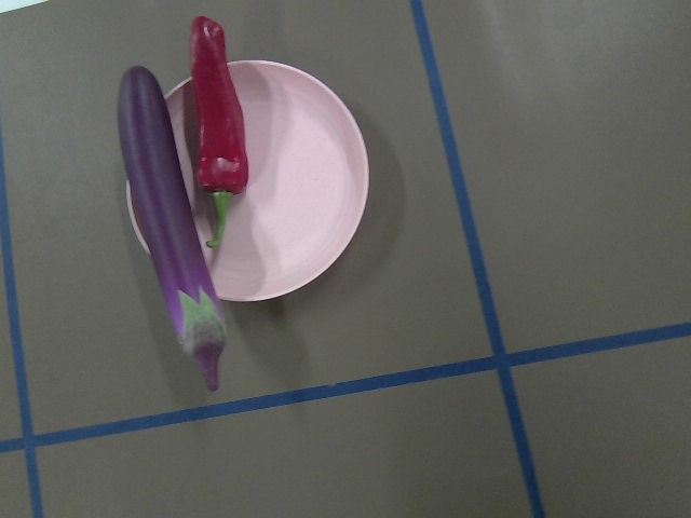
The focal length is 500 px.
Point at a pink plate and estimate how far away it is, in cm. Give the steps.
Pixel: (296, 216)
Opposite edges: (249, 60), (305, 284)
Span in pixels = sqrt((305 - 249)^2 + (284 - 60)^2) = 231 px
Actual span ≈ 19.2 cm
Depth = focal length * actual span / span in pixels = 500 * 19.2 / 231 = 41.6 cm
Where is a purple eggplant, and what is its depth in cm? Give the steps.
Pixel: (147, 142)
Opposite edges: (127, 71), (213, 390)
Span in pixels = sqrt((213 - 127)^2 + (390 - 71)^2) = 330 px
Actual span ≈ 25.1 cm
Depth = focal length * actual span / span in pixels = 500 * 25.1 / 330 = 38.0 cm
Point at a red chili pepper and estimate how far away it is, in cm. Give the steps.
Pixel: (221, 169)
Opposite edges: (214, 22), (225, 223)
Span in pixels = sqrt((225 - 214)^2 + (223 - 22)^2) = 201 px
Actual span ≈ 15.9 cm
Depth = focal length * actual span / span in pixels = 500 * 15.9 / 201 = 39.6 cm
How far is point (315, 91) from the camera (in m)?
0.410
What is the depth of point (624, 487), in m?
0.370
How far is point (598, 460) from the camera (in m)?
0.374
